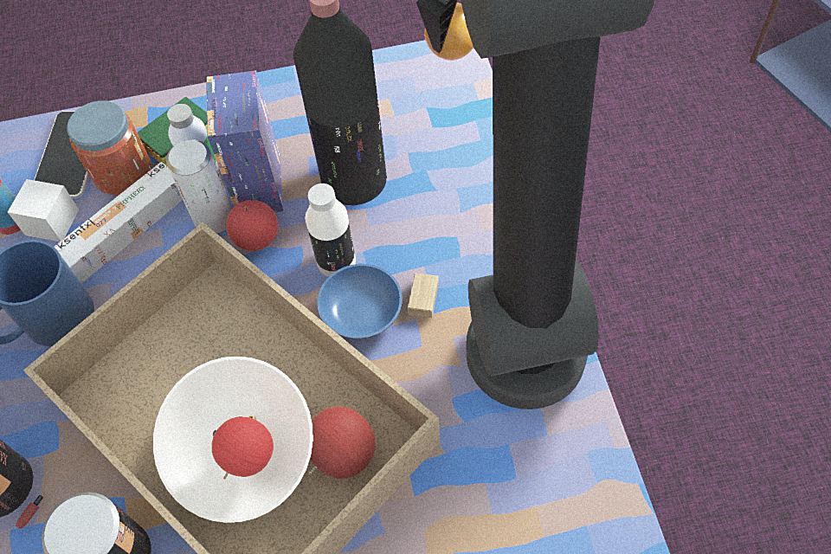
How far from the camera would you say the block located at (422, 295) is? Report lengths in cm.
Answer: 105.3 centimetres
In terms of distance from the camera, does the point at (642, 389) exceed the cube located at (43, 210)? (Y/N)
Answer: Y
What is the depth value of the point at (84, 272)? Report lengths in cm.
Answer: 109.6 centimetres
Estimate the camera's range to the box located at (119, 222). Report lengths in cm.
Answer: 110.1 centimetres
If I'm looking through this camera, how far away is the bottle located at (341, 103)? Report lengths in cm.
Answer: 98.1 centimetres
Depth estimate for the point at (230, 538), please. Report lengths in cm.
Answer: 92.8 centimetres
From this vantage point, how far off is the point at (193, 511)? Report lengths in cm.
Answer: 90.1 centimetres
